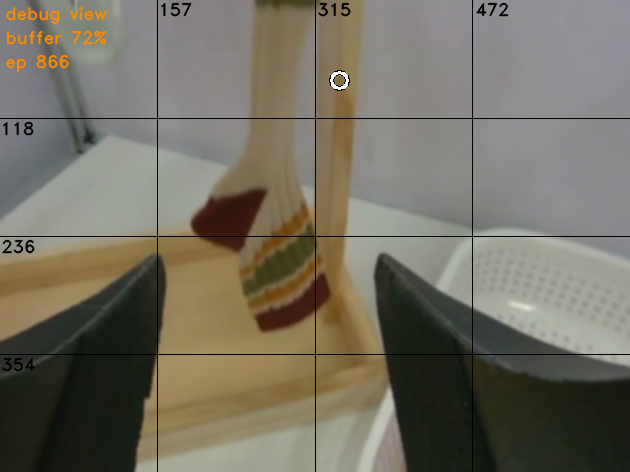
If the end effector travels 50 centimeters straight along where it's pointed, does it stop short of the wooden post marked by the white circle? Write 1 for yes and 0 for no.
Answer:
0
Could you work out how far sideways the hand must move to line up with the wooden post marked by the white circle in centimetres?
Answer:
4.9 centimeters right
